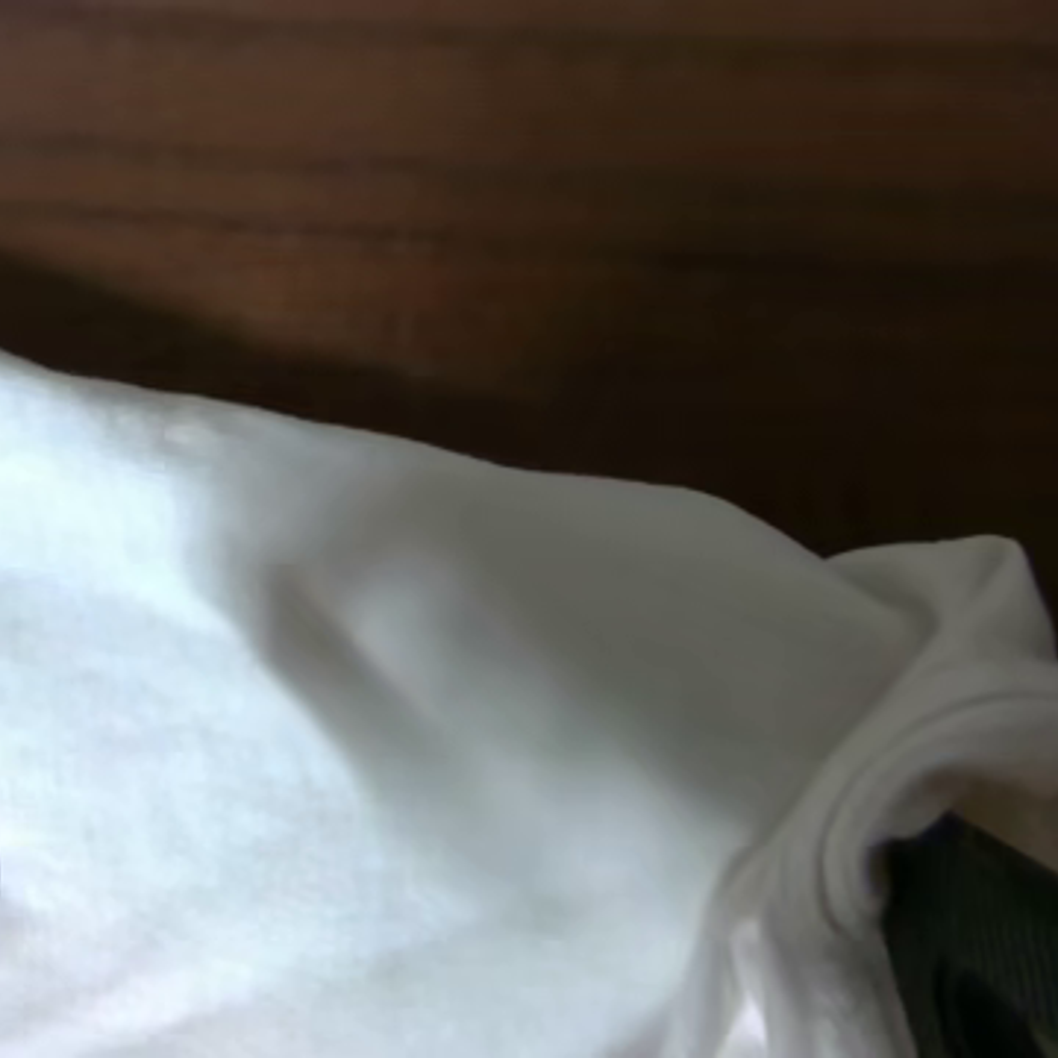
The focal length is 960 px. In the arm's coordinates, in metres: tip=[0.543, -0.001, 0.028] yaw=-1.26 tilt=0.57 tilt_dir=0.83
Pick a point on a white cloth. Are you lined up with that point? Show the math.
White cloth: at (451, 739)
Going straight down, the gripper lands at: (494, 820)
Error right in the picture ≈ -0.005 m
Error up in the picture ≈ 0.010 m
Picture right, in the arm's axes = (cos(yaw), sin(yaw)) = (cos(-1.26), sin(-1.26)) = (0.306, -0.952)
Picture up, in the arm's axes = (-sin(yaw), cos(yaw)) = (0.952, 0.306)
Move = error right × picture right + error up × picture up = -0.005 × (0.306, -0.952) + 0.010 × (0.952, 0.306) = (0.008, 0.008) m
Goal = tip + move = (0.543, -0.001) + (0.008, 0.008) = (0.551, 0.007) m
Length of the move = √(0.008² + 0.008²) = 0.011 m
Lined up (within 0.02 m)? 0.011 < 0.02, so yes
